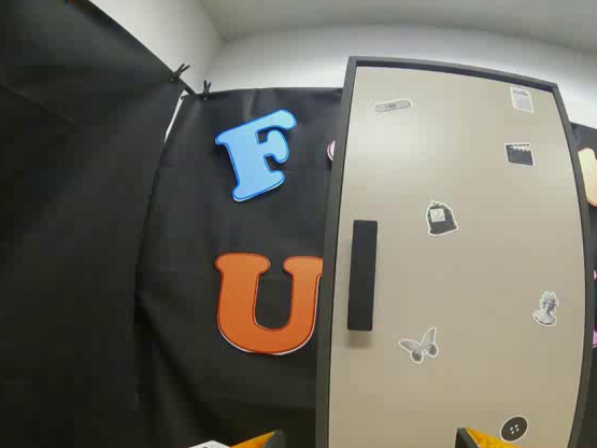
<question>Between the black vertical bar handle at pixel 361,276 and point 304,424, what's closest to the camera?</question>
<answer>the black vertical bar handle at pixel 361,276</answer>
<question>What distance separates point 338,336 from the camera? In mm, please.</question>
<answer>383 mm</answer>
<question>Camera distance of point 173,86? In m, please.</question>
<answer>1.179 m</answer>
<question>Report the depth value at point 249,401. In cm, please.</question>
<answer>75.4 cm</answer>
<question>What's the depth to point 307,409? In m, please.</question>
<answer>0.709 m</answer>
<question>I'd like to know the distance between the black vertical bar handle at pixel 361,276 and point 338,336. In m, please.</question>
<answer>0.087 m</answer>
